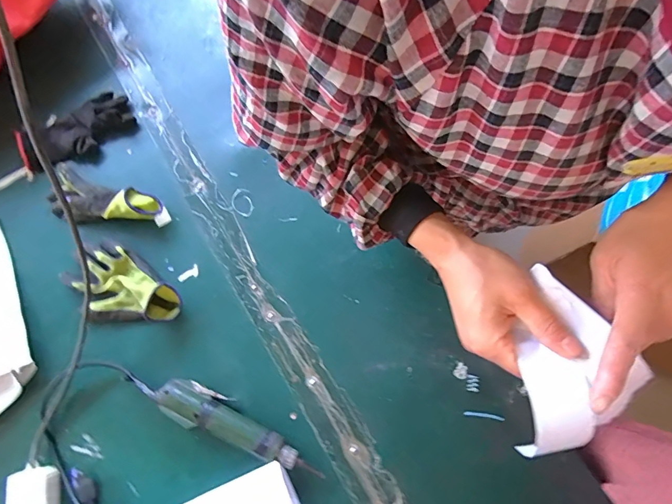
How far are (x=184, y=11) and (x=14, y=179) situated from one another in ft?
1.465

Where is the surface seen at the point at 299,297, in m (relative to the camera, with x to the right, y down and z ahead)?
(-0.057, 0.072, 0.635)

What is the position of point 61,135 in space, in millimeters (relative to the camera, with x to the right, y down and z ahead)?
(-470, -199, 689)

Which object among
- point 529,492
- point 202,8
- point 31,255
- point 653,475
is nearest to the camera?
point 653,475

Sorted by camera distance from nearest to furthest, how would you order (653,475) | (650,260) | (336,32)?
(336,32) → (650,260) → (653,475)

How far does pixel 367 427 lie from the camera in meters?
0.582

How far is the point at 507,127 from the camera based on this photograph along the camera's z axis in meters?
0.228

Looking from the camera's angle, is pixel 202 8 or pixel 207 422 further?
pixel 202 8

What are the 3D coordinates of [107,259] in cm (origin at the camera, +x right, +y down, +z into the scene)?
(-35.4, 1.2, 62.3)

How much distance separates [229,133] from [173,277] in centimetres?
27.2

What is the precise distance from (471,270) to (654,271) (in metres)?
0.116

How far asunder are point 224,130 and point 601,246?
610 mm

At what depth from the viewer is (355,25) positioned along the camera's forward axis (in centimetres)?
18.5

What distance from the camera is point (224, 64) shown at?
78.8 centimetres

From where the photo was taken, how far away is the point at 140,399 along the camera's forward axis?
599mm

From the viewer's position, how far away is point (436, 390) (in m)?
0.599

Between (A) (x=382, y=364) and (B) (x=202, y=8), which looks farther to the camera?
(B) (x=202, y=8)

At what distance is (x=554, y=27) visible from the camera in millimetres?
175

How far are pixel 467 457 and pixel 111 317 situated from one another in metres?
0.561

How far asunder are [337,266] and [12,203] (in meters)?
0.563

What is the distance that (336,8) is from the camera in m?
0.176

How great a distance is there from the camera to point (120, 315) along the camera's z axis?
2.011ft
